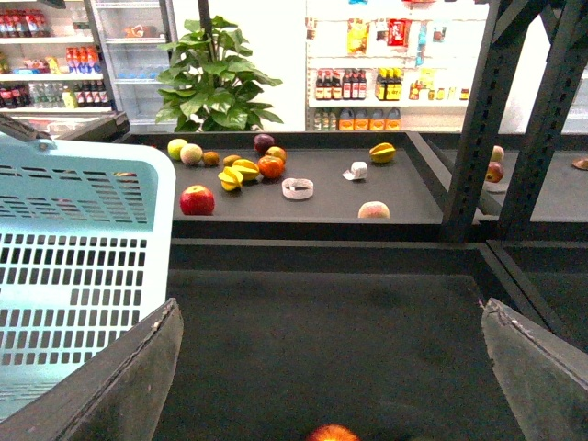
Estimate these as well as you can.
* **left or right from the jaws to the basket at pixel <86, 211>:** Left.
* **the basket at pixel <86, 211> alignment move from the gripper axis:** 0.266 m left / 0.142 m down.
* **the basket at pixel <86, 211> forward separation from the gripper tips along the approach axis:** 0.321 m.
